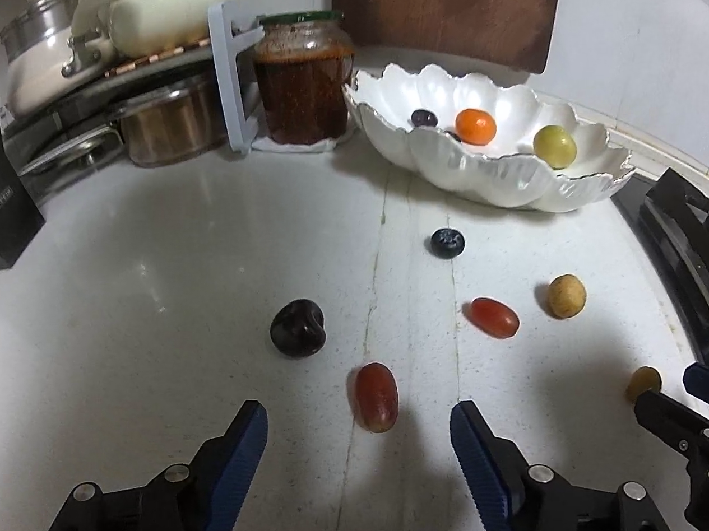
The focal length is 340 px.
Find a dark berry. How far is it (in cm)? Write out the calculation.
Location: (298, 327)
Edge pixels: (293, 300), (301, 357)
Span in the image = √((301 − 293)² + (357 − 300)²) = 58 px
True span ≈ 2.8 cm
Depth = focal length × true span ÷ span in the image = 340 × 2.8 ÷ 58 = 16.4 cm
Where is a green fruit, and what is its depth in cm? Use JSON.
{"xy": [553, 145], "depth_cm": 27.3}
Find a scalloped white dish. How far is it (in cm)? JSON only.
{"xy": [503, 173], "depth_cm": 19.4}
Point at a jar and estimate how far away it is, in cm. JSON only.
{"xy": [304, 54], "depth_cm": 24.0}
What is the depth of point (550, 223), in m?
0.251
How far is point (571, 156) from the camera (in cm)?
27.4
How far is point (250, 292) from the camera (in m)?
0.201
